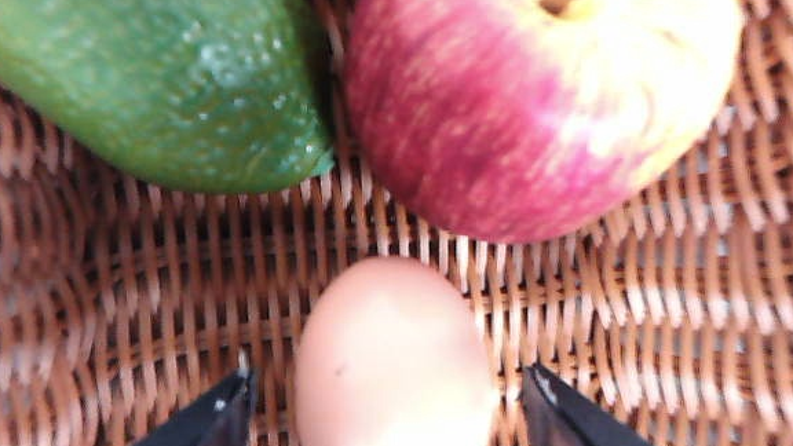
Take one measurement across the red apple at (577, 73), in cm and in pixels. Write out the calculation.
Physical size: about 6.6 cm
Opposite edges: (346, 73), (731, 73)
Size in the image = 731 - 346 = 385 px
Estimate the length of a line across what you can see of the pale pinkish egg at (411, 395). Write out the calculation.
Physical size: about 4.4 cm
Opposite edges: (295, 395), (496, 395)
Size in the image = 496 - 295 = 201 px
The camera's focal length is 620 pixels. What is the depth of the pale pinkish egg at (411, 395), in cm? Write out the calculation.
Distance from the camera = focal length * physical size / size in the image = 620 * 4.4 / 201 = 13.6 cm
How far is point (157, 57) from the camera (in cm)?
10.5
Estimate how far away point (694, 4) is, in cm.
10.1
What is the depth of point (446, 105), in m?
0.098
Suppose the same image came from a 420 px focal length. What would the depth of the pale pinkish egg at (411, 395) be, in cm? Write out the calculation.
Distance from the camera = focal length * physical size / size in the image = 420 * 4.4 / 201 = 9.2 cm
